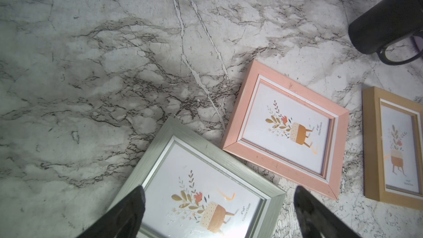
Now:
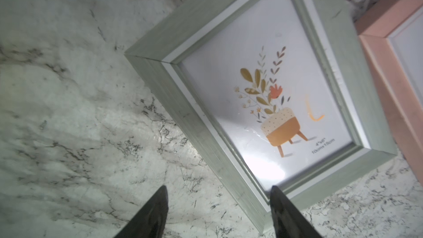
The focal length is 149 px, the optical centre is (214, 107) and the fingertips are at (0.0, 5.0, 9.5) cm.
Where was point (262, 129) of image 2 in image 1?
[202, 225]
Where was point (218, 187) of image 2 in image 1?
out of view
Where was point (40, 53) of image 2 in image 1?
out of view
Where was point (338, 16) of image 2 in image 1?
[207, 147]
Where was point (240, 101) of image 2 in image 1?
[179, 216]
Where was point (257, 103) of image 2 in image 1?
[191, 210]
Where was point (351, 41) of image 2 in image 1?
[220, 153]
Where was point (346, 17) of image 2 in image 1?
[211, 145]
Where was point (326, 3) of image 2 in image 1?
[198, 144]
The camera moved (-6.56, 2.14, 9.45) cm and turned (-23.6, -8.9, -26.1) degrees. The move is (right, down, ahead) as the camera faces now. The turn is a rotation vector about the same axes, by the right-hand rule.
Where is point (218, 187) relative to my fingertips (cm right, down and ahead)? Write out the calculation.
In image 1: out of view, so can't triangulate
Estimated depth ≈ 16.0 cm
Right of the camera ≈ 0.5 cm
Down from the camera ≈ 7.9 cm
Offset = (right, down, depth) - fingertips = (0.5, 7.9, 16.0) - (0.0, 5.0, 9.5) = (0.5, 2.9, 6.5) cm
Would the fingertips close on that exact spot? no
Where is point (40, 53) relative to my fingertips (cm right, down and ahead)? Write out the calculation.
In image 1: out of view, so can't triangulate
Estimated depth ≈ 11.7 cm
Right of the camera ≈ -13.6 cm
Down from the camera ≈ -4.0 cm
Offset = (right, down, depth) - fingertips = (-13.6, -4.0, 11.7) - (0.0, 5.0, 9.5) = (-13.6, -9.0, 2.2) cm
Would the fingertips close on that exact spot? no
